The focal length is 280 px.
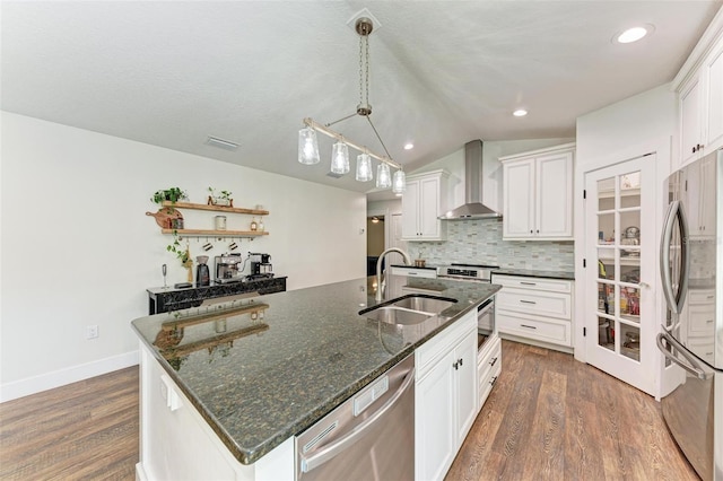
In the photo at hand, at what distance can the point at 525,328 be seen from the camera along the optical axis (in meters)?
3.48

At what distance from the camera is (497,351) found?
245 cm

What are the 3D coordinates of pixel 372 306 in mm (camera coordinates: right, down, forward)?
(64, 395, 1671)

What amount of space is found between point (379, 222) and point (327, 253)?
12.3 feet

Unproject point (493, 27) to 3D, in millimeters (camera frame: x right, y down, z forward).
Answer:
(873, -1413, 1856)

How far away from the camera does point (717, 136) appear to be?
1.66 metres

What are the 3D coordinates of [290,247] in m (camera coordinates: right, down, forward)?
(-1.16, 0.12, 4.60)

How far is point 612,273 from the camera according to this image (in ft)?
8.89

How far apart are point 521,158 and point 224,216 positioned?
158 inches

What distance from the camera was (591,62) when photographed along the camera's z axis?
83.2 inches

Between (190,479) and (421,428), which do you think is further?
(421,428)

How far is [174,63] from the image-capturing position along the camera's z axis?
6.88 feet

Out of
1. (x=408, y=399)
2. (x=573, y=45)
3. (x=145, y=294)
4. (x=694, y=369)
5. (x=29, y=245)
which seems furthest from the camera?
(x=145, y=294)

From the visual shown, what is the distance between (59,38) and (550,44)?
128 inches

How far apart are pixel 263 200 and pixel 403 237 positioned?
2462mm

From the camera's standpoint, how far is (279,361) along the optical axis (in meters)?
0.95

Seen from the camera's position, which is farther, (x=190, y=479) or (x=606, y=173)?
(x=606, y=173)

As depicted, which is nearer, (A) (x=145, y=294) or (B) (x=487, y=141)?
(A) (x=145, y=294)

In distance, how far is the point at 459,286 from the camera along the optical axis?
93.3 inches

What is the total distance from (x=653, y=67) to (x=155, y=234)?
15.8 ft

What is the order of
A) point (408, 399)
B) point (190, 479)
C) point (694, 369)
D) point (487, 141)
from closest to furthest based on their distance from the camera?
point (190, 479) < point (408, 399) < point (694, 369) < point (487, 141)

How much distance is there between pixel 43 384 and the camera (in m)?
2.49

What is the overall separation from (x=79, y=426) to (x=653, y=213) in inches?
189
